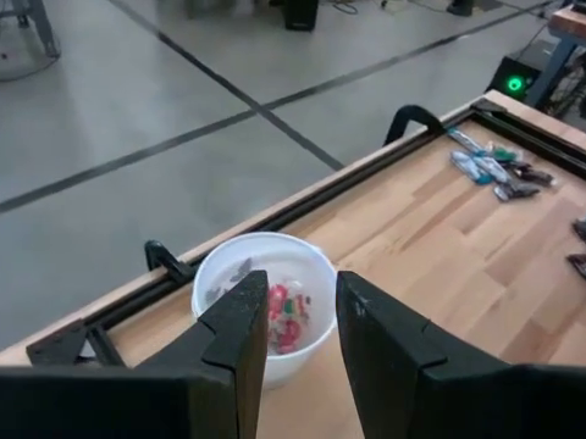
distance from camera to the spot at pixel (x=308, y=404)? 1.4 feet
Is the spot at pixel (x=60, y=111) located more distant from the camera compared to the spot at pixel (x=446, y=35)? True or false? False
what's the real distance the spot at pixel (x=308, y=404) to the spot at pixel (x=243, y=338) 1.3 feet
Which is farther from the spot the photo was taken from, the spot at pixel (x=375, y=239) or the spot at pixel (x=173, y=160)? The spot at pixel (x=173, y=160)
Estimate how far the spot at pixel (x=173, y=160) lies from the spot at pixel (x=60, y=111) in the physical scene. 2.7 feet
Could you tell me how far apart the spot at pixel (x=452, y=81) and the spot at pixel (x=375, y=239) really are? 9.4 feet
I want to know how far the spot at pixel (x=243, y=338) is from the camera. 0.2 feet
From this vantage point, how far off is the spot at pixel (x=452, y=81)? 10.0 feet
